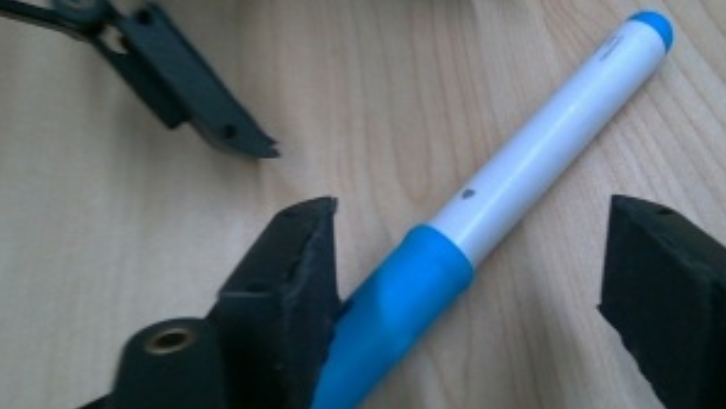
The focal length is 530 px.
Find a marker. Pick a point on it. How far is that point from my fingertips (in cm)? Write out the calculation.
Where the fingertips would meet: at (467, 228), depth ≈ 11.2 cm
Marker: at (405, 293), depth ≈ 10.4 cm
Ahead = object depth − fingertip depth = 10.4 − 11.2 = -0.8 cm
Right of the fingertips ≈ -1.3 cm
Down from the fingertips ≈ 1.2 cm
Distance = √(ahead² + right² + down²) = √((-0.8)² + (-1.3)² + 1.2²) = 1.9 cm
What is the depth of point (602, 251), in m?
0.124
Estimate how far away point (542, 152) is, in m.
0.120
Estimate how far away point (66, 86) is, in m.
0.147
